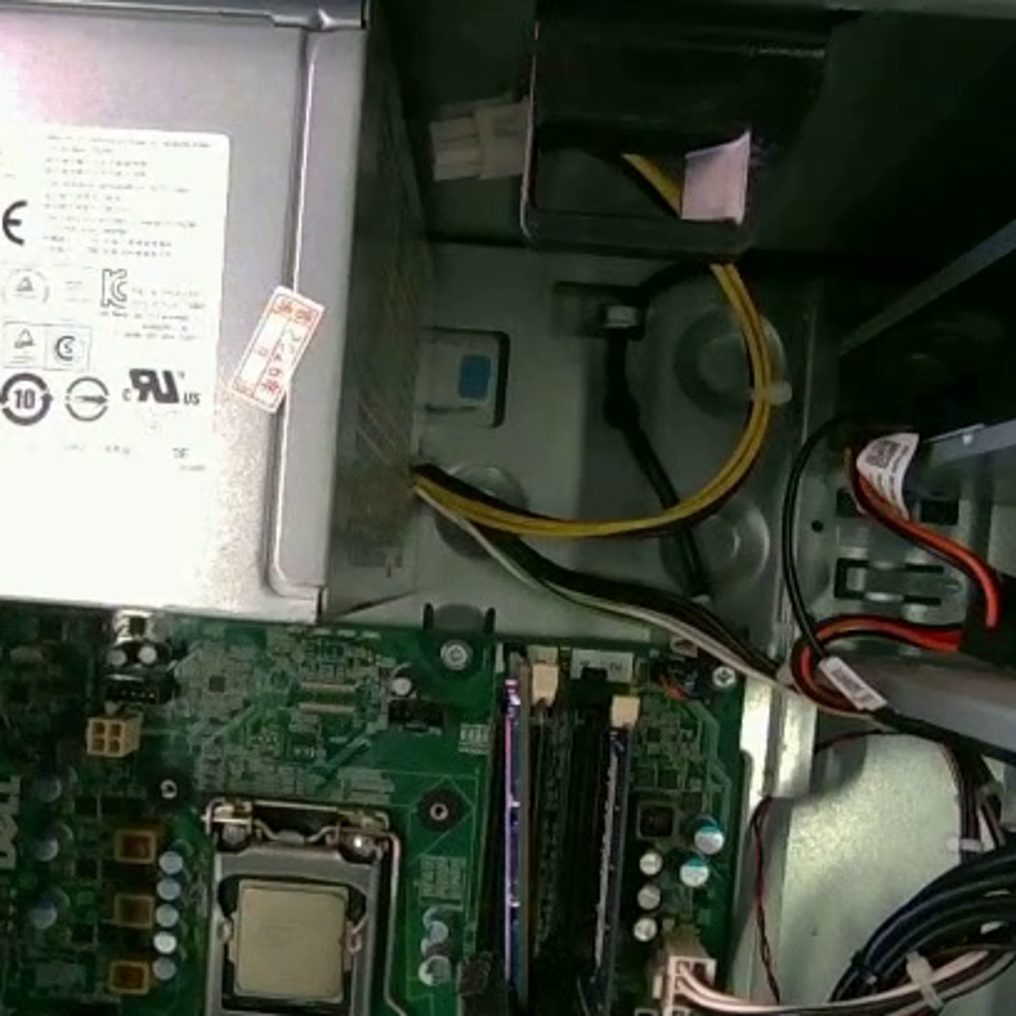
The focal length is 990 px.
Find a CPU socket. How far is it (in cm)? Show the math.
Location: (297, 870)
Edges: (214, 918), (380, 932)
Size in the image = √((380 - 214)² + (932 - 918)²) = 167 px
True size ≈ 4.5 cm
Depth = focal length · true size / size in the image = 990 · 4.5 / 167 = 26.7 cm
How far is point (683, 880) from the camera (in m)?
0.26
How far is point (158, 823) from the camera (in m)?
0.27
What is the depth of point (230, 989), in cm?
27.1
